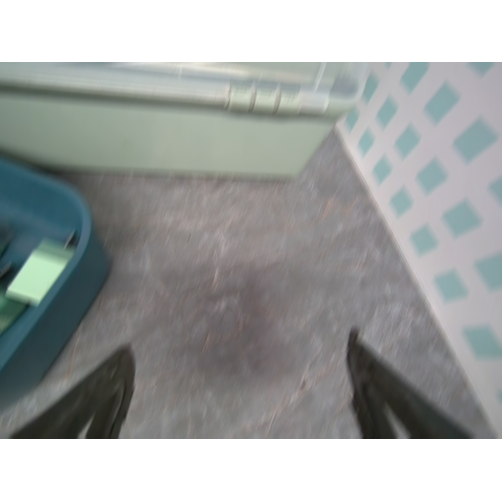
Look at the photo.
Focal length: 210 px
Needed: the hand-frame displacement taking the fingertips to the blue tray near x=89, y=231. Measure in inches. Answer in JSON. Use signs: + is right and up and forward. {"right_in": -4.2, "up_in": 1.2, "forward_in": 3.0}
